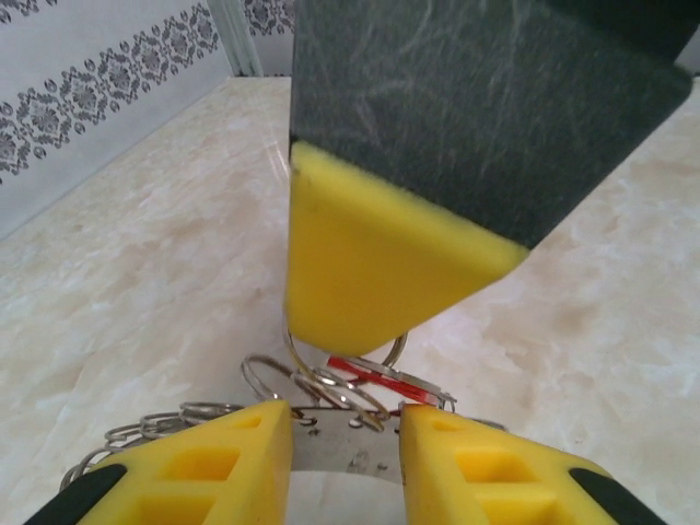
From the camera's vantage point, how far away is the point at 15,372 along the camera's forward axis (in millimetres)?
318

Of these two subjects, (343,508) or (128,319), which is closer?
(343,508)

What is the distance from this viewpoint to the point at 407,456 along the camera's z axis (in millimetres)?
85

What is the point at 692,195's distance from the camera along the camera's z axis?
305 mm

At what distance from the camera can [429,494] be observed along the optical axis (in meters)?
0.066

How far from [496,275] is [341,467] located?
3.11 inches

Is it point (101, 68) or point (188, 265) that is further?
point (101, 68)

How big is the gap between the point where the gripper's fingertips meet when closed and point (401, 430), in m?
0.012

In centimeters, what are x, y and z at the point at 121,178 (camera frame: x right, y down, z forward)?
(-26.6, -10.5, 51.5)

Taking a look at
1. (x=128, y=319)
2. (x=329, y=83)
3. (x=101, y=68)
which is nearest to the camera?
(x=329, y=83)

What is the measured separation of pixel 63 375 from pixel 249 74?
0.617 metres

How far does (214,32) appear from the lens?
0.702 meters

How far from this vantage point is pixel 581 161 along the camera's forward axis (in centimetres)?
5.7

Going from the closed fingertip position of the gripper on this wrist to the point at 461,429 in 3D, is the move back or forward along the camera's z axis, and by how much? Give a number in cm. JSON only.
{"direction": "back", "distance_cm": 1.7}

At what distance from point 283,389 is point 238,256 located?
0.462 ft

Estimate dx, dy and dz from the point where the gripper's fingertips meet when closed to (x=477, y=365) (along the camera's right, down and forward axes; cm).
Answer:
(7.6, 2.3, 15.2)

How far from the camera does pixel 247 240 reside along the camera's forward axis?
37.7cm

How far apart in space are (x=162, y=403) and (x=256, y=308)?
3.43 inches

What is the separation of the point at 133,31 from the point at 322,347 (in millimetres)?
676

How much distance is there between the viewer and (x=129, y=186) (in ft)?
1.630

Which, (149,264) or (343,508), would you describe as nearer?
(343,508)

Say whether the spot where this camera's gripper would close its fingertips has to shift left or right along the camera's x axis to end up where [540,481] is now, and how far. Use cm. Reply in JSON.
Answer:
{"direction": "right", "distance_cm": 2.7}

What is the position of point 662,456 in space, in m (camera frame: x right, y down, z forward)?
(0.146, 0.087, 0.194)

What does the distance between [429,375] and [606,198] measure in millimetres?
201

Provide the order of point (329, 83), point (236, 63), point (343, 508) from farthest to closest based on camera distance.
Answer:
point (236, 63)
point (343, 508)
point (329, 83)

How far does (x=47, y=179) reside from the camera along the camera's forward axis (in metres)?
0.530

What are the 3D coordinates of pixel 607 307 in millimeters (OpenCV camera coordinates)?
(158, 25, 255)
